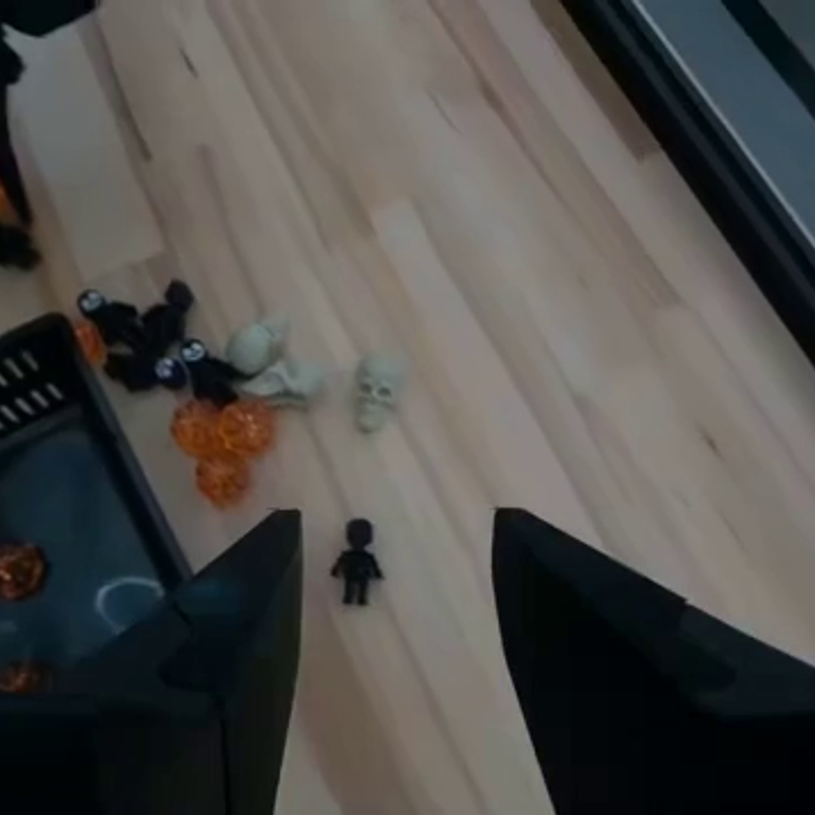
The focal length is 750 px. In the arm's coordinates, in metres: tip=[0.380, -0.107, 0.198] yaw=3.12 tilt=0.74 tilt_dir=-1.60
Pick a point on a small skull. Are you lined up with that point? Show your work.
Small skull: at (376, 390)
Where the gripper would land if lowered straight down: (343, 649)
Gap right in the picture ~ 0.014 m
Gap up in the picture ~ 0.106 m
Picture right, in the arm's axes = (cos(yaw), sin(yaw)) = (cos(3.12), sin(3.12)) = (-1.000, 0.022)
Picture up, in the arm's axes = (-sin(yaw), cos(yaw)) = (-0.022, -1.000)
Move = gap right * picture right + gap up * picture up = 0.014 * (-1.000, 0.022) + 0.106 * (-0.022, -1.000) = (-0.016, -0.106) m
Goal = tip + move = (0.380, -0.107) + (-0.016, -0.106) = (0.364, -0.213) m
Length of the move = sqrt((-0.016)**2 + (-0.106)**2) = 0.107 m
Lined up (within 0.02 m)? 0.107 >= 0.02, so no
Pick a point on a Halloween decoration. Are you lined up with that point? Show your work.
Halloween decoration: at (208, 374)
Where the gripper would land if lowered straight down: (343, 649)
Gap right in the picture ~ -0.059 m
Gap up in the picture ~ 0.114 m
Picture right, in the arm's axes = (cos(yaw), sin(yaw)) = (cos(3.12), sin(3.12)) = (-1.000, 0.022)
Picture up, in the arm's axes = (-sin(yaw), cos(yaw)) = (-0.022, -1.000)
Move = gap right * picture right + gap up * picture up = -0.059 * (-1.000, 0.022) + 0.114 * (-0.022, -1.000) = (0.056, -0.115) m
Goal = tip + move = (0.380, -0.107) + (0.056, -0.115) = (0.436, -0.222) m
Length of the move = sqrt(0.056**2 + (-0.115)**2) = 0.128 m
Lined up (within 0.02 m)? 0.128 >= 0.02, so no
